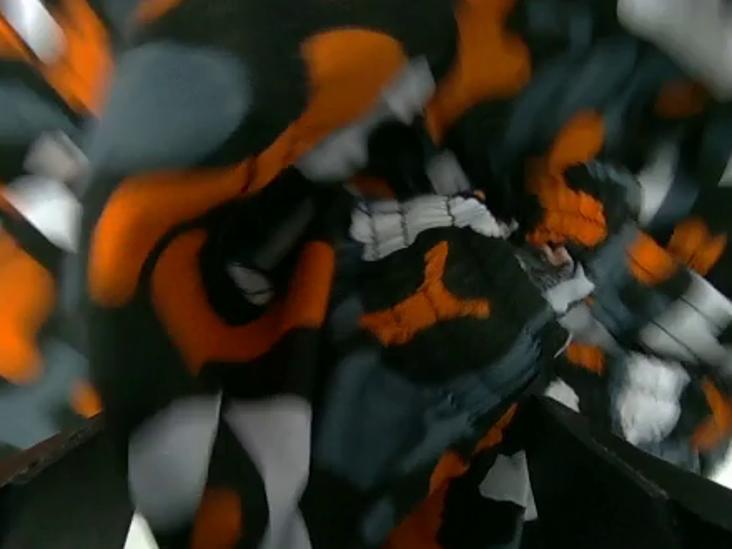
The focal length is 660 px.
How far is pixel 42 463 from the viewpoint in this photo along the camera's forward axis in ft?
0.328

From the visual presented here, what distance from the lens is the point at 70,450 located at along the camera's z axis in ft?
0.352

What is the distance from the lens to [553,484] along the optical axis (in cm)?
12.6

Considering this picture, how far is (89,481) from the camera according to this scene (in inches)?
4.48

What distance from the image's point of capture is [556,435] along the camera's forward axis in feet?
0.411

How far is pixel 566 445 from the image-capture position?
118 millimetres

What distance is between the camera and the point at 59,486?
10.2 centimetres

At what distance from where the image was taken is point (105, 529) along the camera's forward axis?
0.120 metres

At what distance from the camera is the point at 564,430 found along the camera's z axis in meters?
0.120
